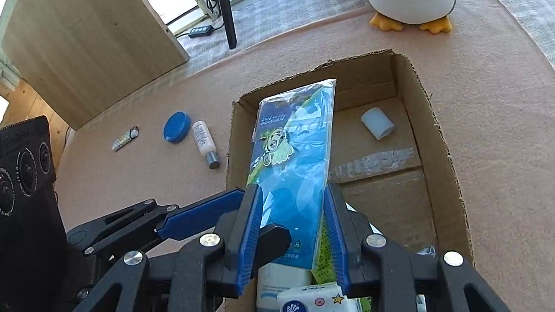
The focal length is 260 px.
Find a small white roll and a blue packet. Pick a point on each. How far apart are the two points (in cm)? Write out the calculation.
Small white roll: at (378, 122), depth: about 23.0 cm
Blue packet: at (290, 161), depth: about 13.7 cm
Offset across the image: about 8.3 cm
Depth offset = 23.0 - 13.7 = 9.3 cm
Straight-line distance = sqrt(offset across the image^2 + depth offset^2) = sqrt(8.3^2 + 9.3^2) = 12.5 cm
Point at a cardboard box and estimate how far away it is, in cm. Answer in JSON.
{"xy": [441, 152], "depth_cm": 15.8}
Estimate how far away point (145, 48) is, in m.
0.439
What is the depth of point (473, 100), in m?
0.217
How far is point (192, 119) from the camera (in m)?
0.373
